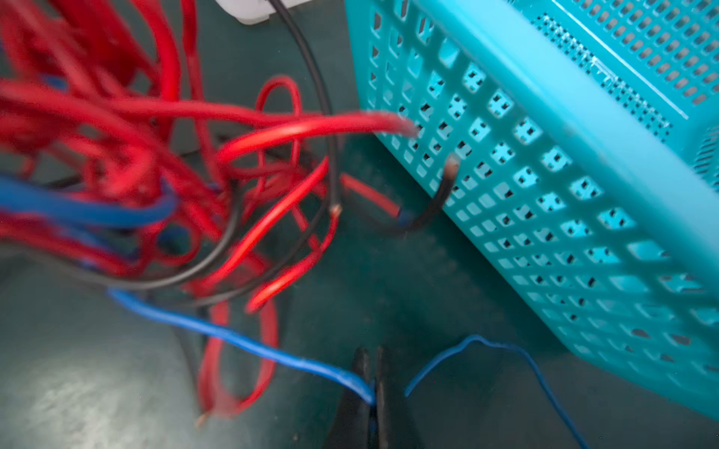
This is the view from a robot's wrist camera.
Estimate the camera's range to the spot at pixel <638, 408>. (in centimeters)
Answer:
Around 14.0 cm
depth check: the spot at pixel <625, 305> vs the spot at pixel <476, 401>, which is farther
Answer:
The spot at pixel <476, 401>
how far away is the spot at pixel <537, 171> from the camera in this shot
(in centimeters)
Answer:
Around 7.6 cm
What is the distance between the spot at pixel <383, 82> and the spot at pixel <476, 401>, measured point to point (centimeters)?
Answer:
Around 14.8 cm
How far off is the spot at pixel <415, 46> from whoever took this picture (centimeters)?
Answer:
Around 8.4 cm
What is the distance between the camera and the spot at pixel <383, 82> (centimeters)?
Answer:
Around 11.3 cm
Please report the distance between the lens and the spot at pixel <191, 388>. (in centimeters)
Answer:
Around 10.1 cm
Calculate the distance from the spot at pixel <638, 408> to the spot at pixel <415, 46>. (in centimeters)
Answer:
Around 21.1 cm
